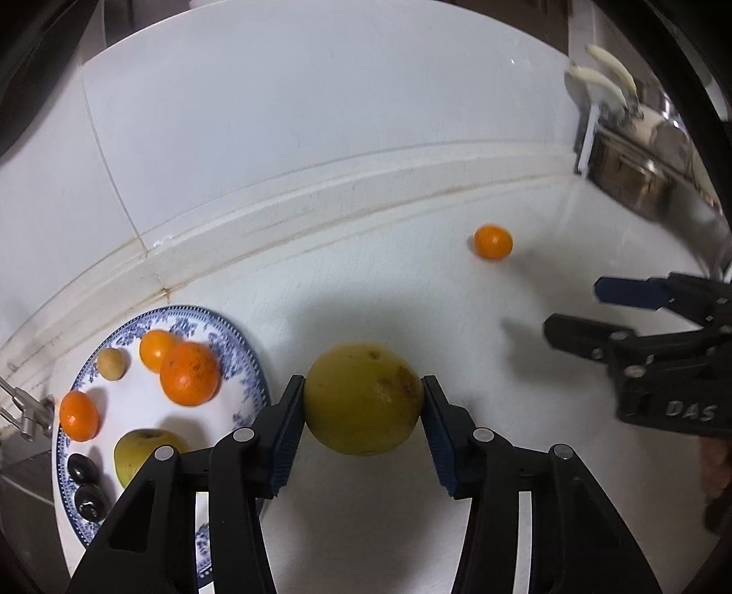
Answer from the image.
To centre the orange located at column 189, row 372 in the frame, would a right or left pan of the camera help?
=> left
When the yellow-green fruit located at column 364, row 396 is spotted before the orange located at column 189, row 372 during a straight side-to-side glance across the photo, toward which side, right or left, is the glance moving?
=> left
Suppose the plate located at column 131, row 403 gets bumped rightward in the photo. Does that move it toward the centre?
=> yes
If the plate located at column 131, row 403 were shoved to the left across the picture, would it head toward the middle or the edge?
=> the edge
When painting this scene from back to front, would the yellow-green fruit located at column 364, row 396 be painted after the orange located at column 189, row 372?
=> yes
